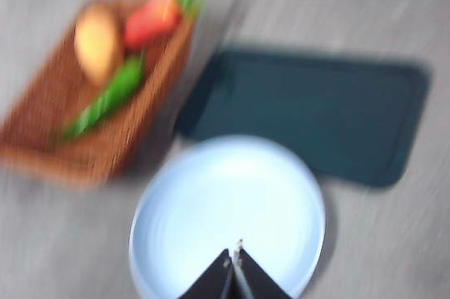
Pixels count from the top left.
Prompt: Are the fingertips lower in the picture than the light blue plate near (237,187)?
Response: Yes.

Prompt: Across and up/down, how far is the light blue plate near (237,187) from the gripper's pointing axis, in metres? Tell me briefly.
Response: You'd move 0.004 m to the right and 0.077 m down.

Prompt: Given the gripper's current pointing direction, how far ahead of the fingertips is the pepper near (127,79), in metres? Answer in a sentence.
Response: For the fingertips to be even with the pepper near (127,79), the arm must advance 0.402 m.

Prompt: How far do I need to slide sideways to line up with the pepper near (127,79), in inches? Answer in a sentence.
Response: Relative to the jaws, the side-to-side position of the pepper near (127,79) is 5.5 in to the left.

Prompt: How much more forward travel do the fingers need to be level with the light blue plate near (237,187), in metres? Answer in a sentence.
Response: The fingertips would draw level with the light blue plate near (237,187) after a forward move of 0.278 m.

